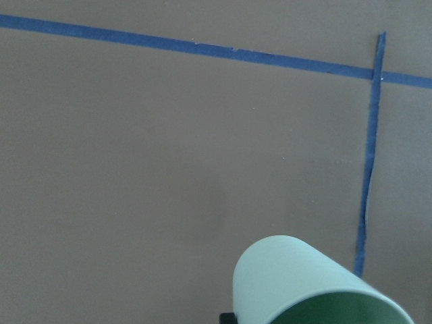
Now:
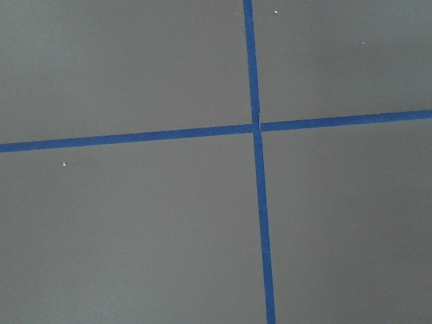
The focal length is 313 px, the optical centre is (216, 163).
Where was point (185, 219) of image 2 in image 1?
out of view
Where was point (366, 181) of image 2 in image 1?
[39, 117]
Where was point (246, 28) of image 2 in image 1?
out of view
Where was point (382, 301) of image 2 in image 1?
[33, 291]
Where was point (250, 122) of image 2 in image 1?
out of view
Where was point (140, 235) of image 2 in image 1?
out of view
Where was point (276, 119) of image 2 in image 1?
out of view
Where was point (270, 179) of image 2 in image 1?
out of view
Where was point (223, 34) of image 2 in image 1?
out of view
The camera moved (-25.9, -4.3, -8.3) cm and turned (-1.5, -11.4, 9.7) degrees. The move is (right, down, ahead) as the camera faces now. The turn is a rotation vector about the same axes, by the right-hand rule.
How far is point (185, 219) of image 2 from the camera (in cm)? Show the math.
In image 1: out of view, so can't triangulate
Depth ≈ 35.9 cm
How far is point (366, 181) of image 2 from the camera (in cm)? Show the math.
In image 1: (39, 117)
Lens distortion: small
With the camera's turn undone = (39, 117) rotated by (1.5, 11.4, -9.7) degrees = (108, 136)
Shift in x = 108 - 366 = -258 px
Pixels from centre = 108 - 216 = -108 px
Depth = (focal length · move right - pixels from centre · move ahead) / shift = (313 · (-25.9) - (-108) · (-8.3)) / (-258) = (-8106.7 - 896.4) / (-258) = -9003.1 / (-258) = 34.9 cm
